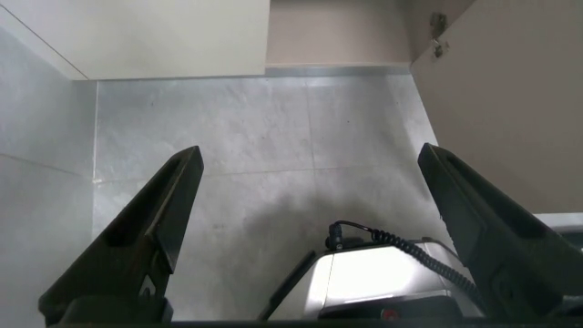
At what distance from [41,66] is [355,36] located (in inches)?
25.51

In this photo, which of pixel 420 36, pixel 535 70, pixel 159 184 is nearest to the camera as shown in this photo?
pixel 159 184

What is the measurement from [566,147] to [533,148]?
5.0 cm

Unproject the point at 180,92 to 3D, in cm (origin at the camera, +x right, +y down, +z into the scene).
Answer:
(-27.5, -18.9, 75.4)

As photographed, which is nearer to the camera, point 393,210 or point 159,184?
point 159,184

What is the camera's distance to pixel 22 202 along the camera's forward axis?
487 millimetres

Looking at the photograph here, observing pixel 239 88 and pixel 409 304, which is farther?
pixel 239 88

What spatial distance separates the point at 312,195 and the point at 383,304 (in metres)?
0.324

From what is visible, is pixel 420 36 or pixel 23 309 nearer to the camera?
pixel 23 309

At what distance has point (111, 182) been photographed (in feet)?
2.317

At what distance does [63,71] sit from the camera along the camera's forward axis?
580mm

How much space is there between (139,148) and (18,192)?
27.3 centimetres

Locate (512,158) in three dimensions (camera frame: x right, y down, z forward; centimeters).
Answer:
(40.9, -1.6, 53.5)

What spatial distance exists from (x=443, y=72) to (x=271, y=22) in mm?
408

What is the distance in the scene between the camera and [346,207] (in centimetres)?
77.9

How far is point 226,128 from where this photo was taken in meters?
0.765

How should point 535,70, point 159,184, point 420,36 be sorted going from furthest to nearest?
point 420,36, point 535,70, point 159,184

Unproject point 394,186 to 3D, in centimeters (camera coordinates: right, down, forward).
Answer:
(28.9, 5.3, 80.8)

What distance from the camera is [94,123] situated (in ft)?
2.324

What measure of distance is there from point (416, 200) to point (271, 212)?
0.401 meters

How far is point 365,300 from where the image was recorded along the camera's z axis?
511mm

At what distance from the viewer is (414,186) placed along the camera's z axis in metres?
0.815

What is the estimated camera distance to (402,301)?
0.520 metres
